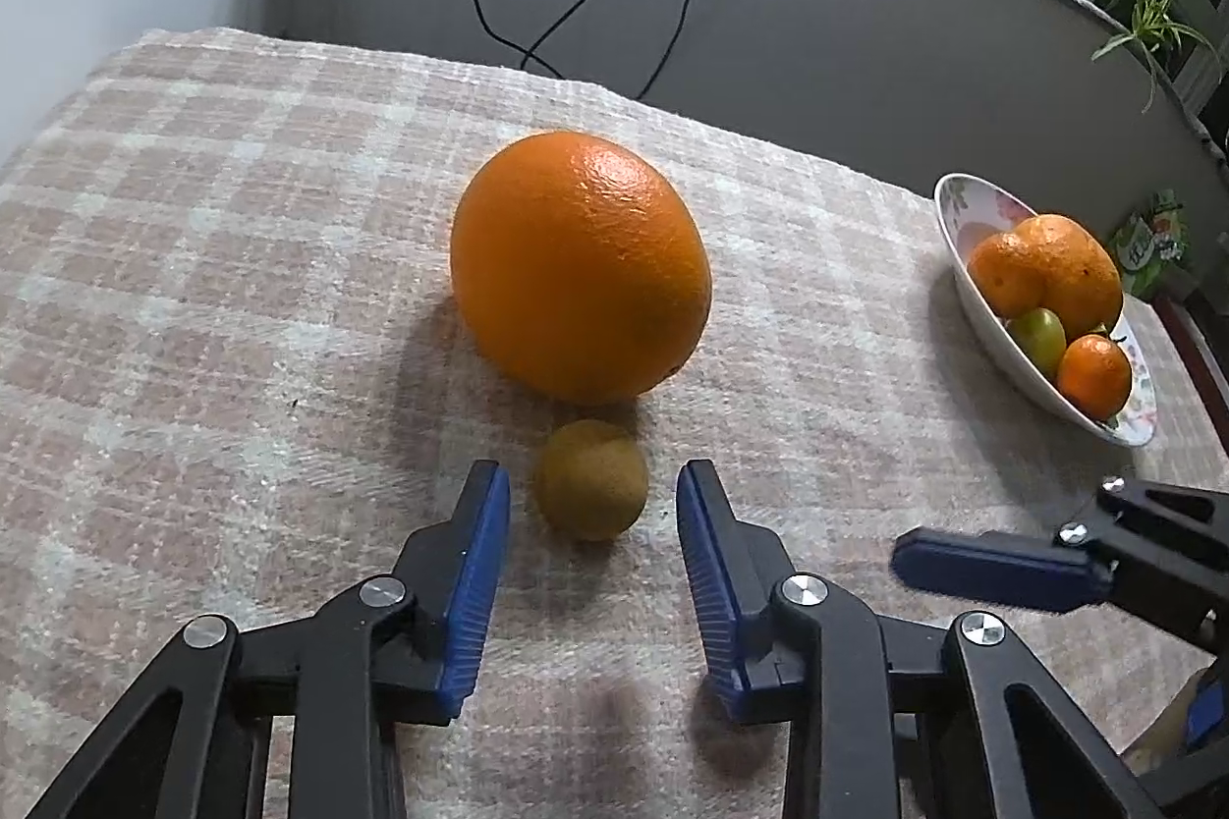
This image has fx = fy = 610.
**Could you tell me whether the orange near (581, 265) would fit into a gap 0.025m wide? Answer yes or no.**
No

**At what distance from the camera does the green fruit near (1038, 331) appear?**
Approx. 0.215m

